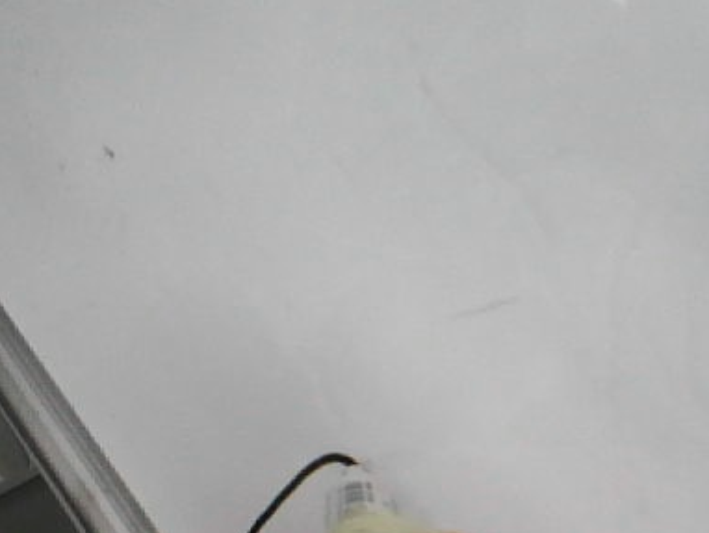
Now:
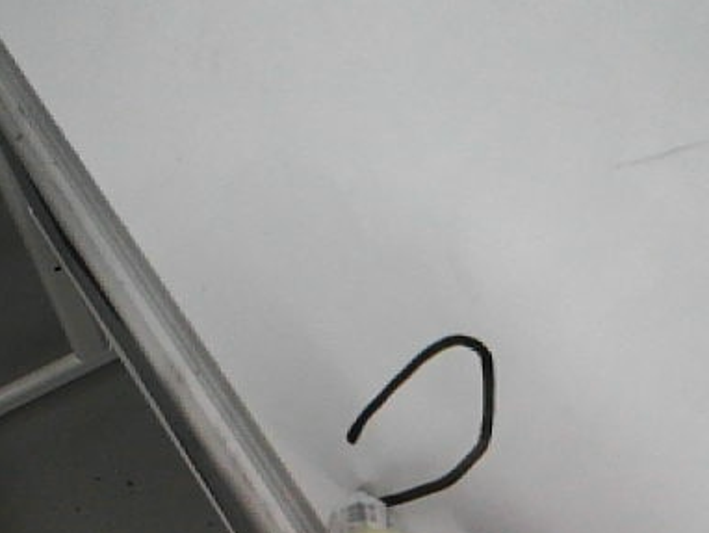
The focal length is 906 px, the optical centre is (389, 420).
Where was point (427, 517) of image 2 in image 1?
out of view
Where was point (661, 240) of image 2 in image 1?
[486, 374]
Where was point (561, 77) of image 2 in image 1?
[401, 244]
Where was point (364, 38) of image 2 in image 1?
[245, 208]
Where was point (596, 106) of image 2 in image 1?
[430, 267]
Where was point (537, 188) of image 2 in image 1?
[388, 331]
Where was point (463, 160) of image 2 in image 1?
[329, 308]
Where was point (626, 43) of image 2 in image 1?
[448, 219]
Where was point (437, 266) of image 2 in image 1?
[312, 395]
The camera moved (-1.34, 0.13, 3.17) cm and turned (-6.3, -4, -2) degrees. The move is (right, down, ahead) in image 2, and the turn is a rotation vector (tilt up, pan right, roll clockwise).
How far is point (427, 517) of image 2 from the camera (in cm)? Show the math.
In image 1: out of view, so can't triangulate
Estimated depth ≈ 21.6 cm
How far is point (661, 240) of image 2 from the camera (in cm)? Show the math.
In image 1: (486, 374)
Lens distortion: small
With the camera's turn undone = (486, 374) rotated by (6.3, 4, 2) degrees = (555, 277)
Shift in x = 555 - 661 = -106 px
Pixels from centre = 555 - 389 = 166 px
Depth = (focal length × move right - pixels from centre × move ahead) / shift = (906 × (-1.34) - 166 × 3.17) / (-106) = (-1214.04 - 526.22) / (-106) = -1740.26 / (-106) = 16.4 cm
